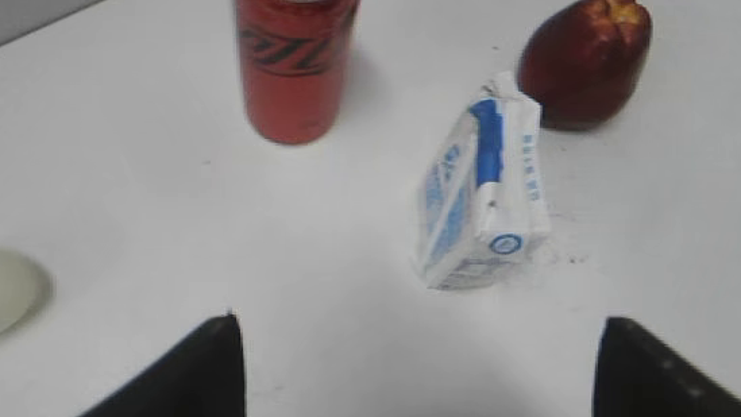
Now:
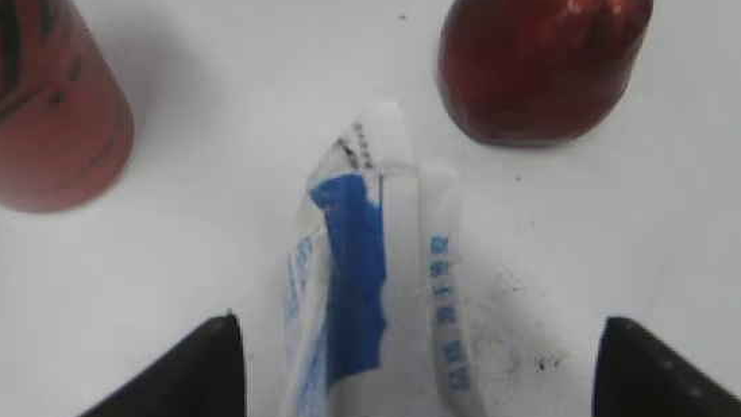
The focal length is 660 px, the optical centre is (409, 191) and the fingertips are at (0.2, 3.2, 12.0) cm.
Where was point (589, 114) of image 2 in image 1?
[610, 106]
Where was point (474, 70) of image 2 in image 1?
[540, 77]
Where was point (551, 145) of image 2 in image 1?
[585, 128]
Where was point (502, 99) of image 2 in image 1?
[557, 94]
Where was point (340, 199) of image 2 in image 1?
[484, 110]
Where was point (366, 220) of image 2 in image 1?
[494, 121]
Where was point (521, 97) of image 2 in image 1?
[569, 91]
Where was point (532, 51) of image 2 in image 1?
[576, 64]
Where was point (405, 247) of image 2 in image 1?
[513, 131]
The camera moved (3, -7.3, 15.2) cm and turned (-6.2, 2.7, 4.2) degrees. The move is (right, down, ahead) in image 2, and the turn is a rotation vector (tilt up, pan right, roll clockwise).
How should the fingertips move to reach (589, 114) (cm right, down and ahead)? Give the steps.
In image 1: (610, 106)
Lens distortion: small
Without the rotation = (610, 106) rotated by (6.2, -2.7, -4.2) degrees = (571, 20)
Disparity in y = 20 - 114 = -94 px
Pixels from centre = 20 - 191 = -171 px
Depth = (focal length * move down - pixels from centre * move ahead) / disparity = (660 * (-7.3) - (-171) * 15.2) / (-94) = (-4818 - (-2599.2)) / (-94) = -2218.8 / (-94) = 23.6 cm
Right of the camera = (x - centre x) * depth / focal length = (589 - 409) * 23.6 / 660 = 6.4 cm
Down from the camera = (y - centre y) * depth / focal length = (114 - 191) * 23.6 / 660 = -2.8 cm
Offset = (right, down, depth) - fingertips = (6.4, -2.8, 23.6) - (0.2, 3.2, 12.0) = (6.2, -6.0, 11.6) cm
Between the fingers? no
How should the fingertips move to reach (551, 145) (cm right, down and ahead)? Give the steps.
In image 1: (585, 128)
Lens distortion: small
Without the rotation = (585, 128) rotated by (6.2, -2.7, -4.2) degrees = (547, 44)
Disparity in y = 44 - 145 = -101 px
Pixels from centre = 44 - 191 = -147 px
Depth = (focal length * move down - pixels from centre * move ahead) / disparity = (660 * (-7.3) - (-147) * 15.2) / (-101) = (-4818 - (-2234.4)) / (-101) = -2583.6 / (-101) = 25.6 cm
Right of the camera = (x - centre x) * depth / focal length = (551 - 409) * 25.6 / 660 = 5.5 cm
Down from the camera = (y - centre y) * depth / focal length = (145 - 191) * 25.6 / 660 = -1.8 cm
Offset = (right, down, depth) - fingertips = (5.5, -1.8, 25.6) - (0.2, 3.2, 12.0) = (5.3, -5.0, 13.6) cm
Between the fingers? no
